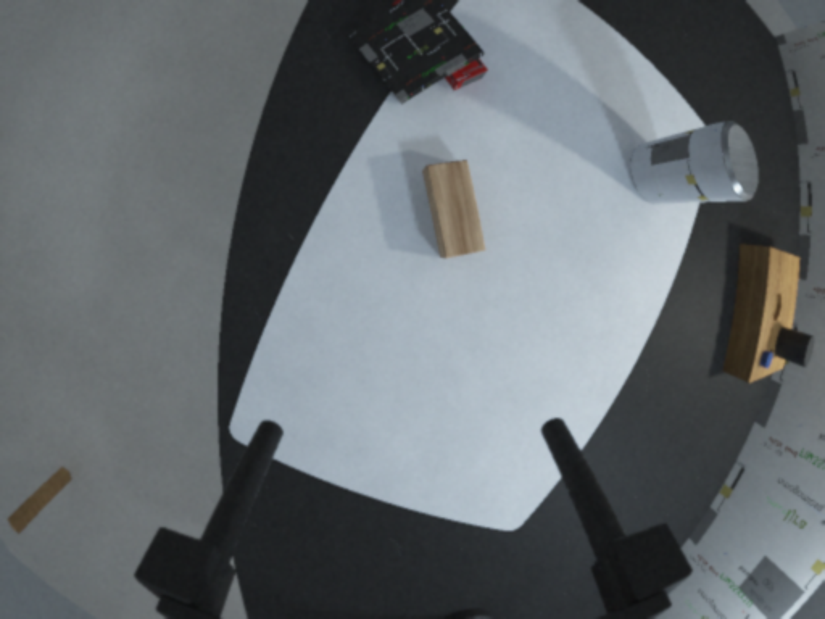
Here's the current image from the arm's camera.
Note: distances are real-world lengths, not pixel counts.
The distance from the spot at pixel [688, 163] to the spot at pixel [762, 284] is 274 mm.
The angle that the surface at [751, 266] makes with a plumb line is 0 deg.
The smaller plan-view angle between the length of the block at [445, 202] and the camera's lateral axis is 78 deg.
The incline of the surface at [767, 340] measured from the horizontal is 2 deg.
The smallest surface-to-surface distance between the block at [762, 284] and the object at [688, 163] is 195 mm.
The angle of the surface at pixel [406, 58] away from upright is 70 deg.
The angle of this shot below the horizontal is 77 deg.
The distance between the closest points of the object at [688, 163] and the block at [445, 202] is 179 mm.
